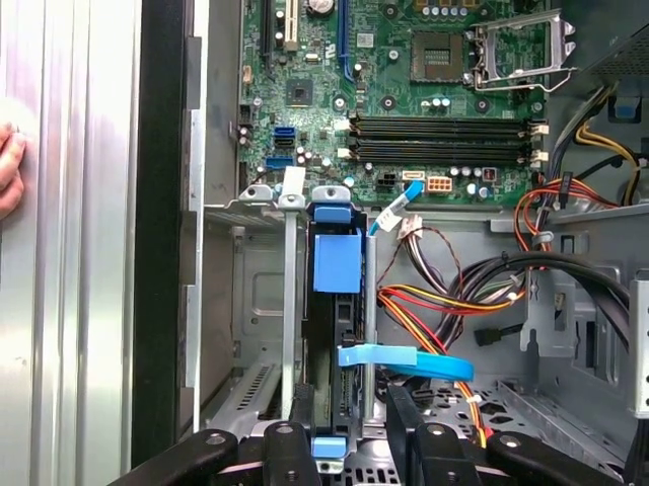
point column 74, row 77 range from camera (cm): 34.5
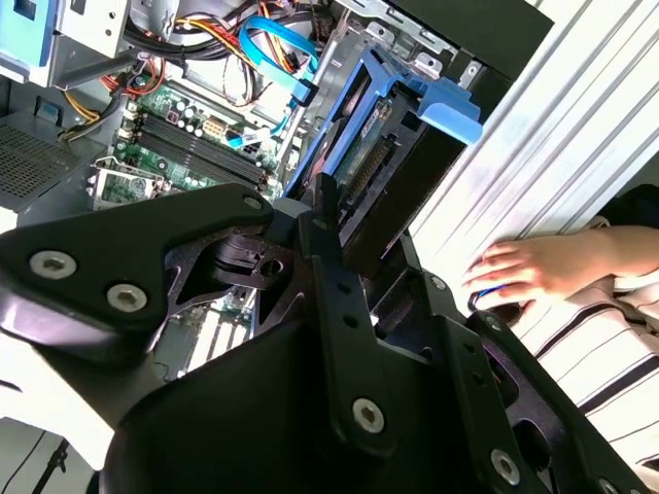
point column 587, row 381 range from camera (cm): 47.3
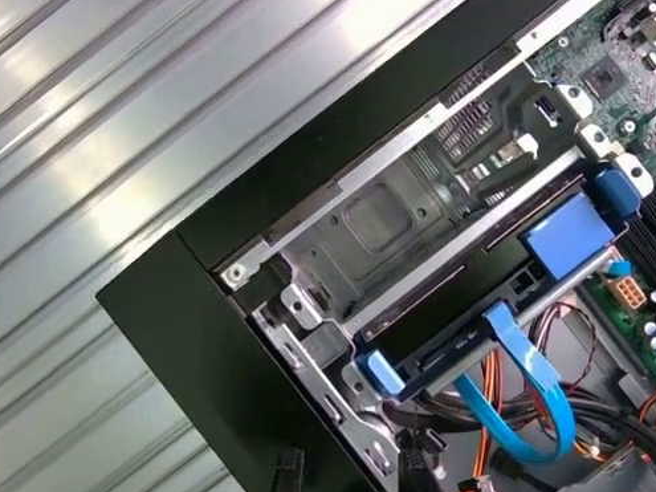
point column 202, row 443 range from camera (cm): 34.2
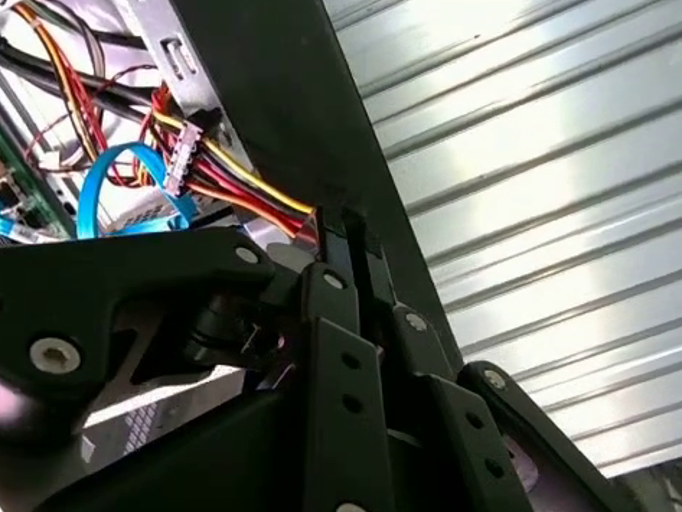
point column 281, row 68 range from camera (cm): 15.6
